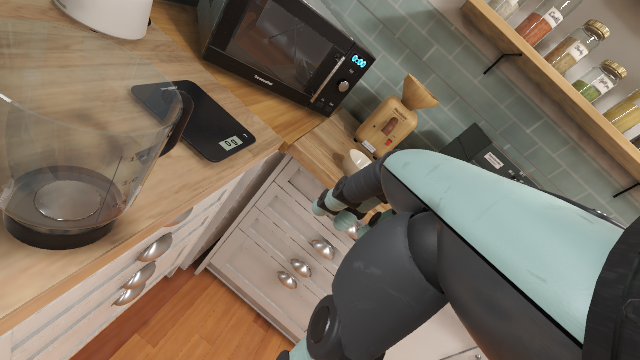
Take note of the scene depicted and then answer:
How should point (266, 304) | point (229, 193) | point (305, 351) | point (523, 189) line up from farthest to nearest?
point (266, 304), point (229, 193), point (305, 351), point (523, 189)

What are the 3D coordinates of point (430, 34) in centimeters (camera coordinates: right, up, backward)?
(45.1, 59.4, -110.7)

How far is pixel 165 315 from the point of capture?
1116 millimetres

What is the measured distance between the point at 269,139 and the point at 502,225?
2.322 ft

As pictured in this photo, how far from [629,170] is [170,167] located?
1.57 m

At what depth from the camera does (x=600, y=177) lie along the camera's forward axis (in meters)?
1.12

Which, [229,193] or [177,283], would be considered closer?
[229,193]

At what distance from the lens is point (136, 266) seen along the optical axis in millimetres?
644

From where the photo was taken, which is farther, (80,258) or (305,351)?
(80,258)

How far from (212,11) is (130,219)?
26.54 inches

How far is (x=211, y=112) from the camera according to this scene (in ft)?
2.04

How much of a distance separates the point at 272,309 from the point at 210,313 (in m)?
0.28

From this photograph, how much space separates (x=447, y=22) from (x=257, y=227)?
1102mm

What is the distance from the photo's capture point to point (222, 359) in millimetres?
1138

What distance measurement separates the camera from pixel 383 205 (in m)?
0.90

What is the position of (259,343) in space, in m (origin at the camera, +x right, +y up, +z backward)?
(-0.284, -0.767, -1.271)

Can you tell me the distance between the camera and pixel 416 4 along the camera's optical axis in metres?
1.08

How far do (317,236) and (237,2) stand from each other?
0.74 metres

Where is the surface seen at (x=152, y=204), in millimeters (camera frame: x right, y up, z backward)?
(-254, -37, -410)

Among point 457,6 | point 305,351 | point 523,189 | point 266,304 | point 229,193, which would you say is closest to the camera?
point 523,189

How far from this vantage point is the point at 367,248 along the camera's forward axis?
0.08m

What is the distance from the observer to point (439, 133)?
1.25 metres

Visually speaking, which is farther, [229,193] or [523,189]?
[229,193]
